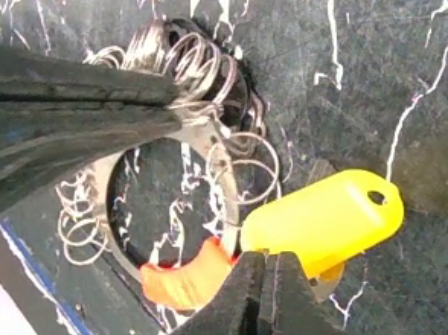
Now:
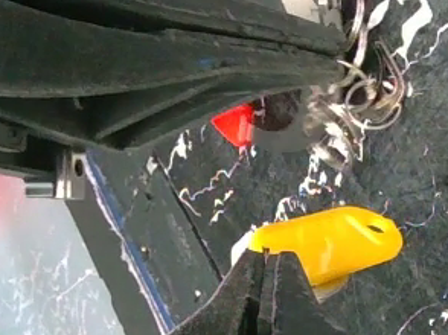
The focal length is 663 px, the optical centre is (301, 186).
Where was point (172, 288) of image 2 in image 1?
out of view
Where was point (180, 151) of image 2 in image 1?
[80, 193]
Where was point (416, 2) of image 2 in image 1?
out of view
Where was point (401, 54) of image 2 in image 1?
[224, 20]
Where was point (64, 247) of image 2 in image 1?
[14, 334]
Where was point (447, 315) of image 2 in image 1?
hidden
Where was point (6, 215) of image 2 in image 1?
out of view
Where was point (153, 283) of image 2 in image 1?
out of view
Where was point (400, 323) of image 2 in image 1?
hidden
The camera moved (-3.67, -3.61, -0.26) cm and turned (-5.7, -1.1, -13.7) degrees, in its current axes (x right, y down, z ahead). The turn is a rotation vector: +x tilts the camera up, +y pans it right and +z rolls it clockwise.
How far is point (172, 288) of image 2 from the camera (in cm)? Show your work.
Same point in image 1: out of view, so can't triangulate
Depth ≈ 36.0 cm
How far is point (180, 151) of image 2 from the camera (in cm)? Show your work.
Same point in image 1: (80, 193)
Lens distortion: small
Corrected for the turn = (80, 193) rotated by (5.7, 1.1, 13.7) degrees = (105, 76)
Parallax in x = 105 − 180 = -75 px
Pixels from centre = 105 − 301 = -196 px
Depth = (focal length × move right − pixels from centre × move ahead) ÷ parallax = (663 × (-3.67) − (-196) × (-0.26)) ÷ (-75) = (-2433.21 − 50.96) ÷ (-75) = -2484.17 ÷ (-75) = 33.1 cm
